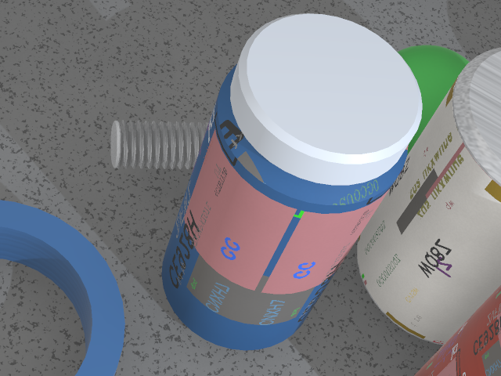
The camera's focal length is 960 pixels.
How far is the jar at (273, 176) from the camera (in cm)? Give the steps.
Actual size ≈ 5.9 cm
Opposite edges: (204, 136), (362, 229)
Apparent size = √((362 - 204)² + (229 - 136)²) = 183 px
Distance from the camera = focal length · actual size / apparent size = 960 · 5.9 / 183 = 31.0 cm
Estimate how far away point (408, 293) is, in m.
0.379
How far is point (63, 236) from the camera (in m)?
0.359
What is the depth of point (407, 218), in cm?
36.3
